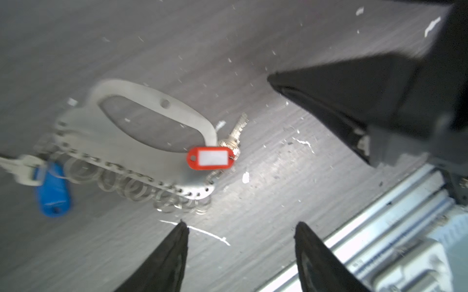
Q: Turn the image upside down: which of the silver key at column 231, row 142 or the blue tag at column 52, row 192 would now appear lower?
A: the silver key
Q: From the camera's view, would pushing the red key tag at column 205, row 158 on its right side make it slide toward the blue tag at column 52, row 192?
A: yes
Q: Does a band rising from the image's bottom edge touch the blue tag at column 52, row 192 before it touches the silver key at column 231, row 142?
A: yes
Q: Placing cropped thumbnails of the blue tag at column 52, row 192 and the red key tag at column 205, row 158 side by side in their original left-to-right order, which would be at the left end, the red key tag at column 205, row 158 or the blue tag at column 52, row 192?
A: the blue tag
